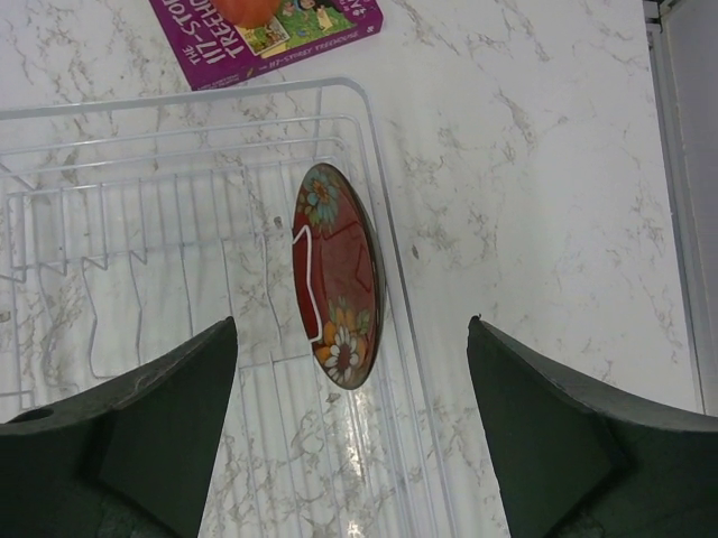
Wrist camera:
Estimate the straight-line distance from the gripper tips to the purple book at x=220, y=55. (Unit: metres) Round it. 0.35 metres
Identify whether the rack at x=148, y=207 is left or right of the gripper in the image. left
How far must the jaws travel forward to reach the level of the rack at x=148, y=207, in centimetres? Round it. 21 centimetres
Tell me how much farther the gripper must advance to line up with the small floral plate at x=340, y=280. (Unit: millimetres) 109 millimetres
